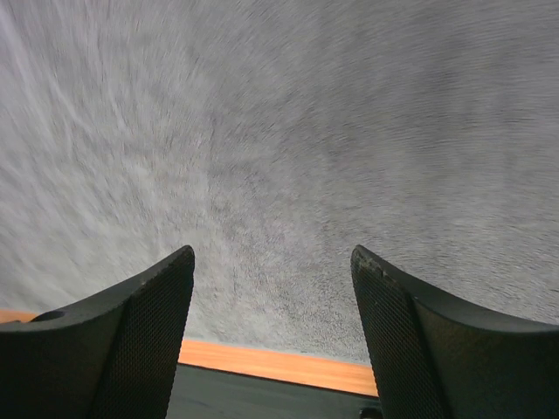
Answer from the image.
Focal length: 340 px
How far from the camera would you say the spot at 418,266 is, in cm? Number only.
19.9

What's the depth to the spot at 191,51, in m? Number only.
0.183

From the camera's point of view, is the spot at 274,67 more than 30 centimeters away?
No

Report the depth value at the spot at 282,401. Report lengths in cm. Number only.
30.6

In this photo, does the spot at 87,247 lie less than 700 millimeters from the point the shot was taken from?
Yes

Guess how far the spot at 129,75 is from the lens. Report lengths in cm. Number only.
20.3

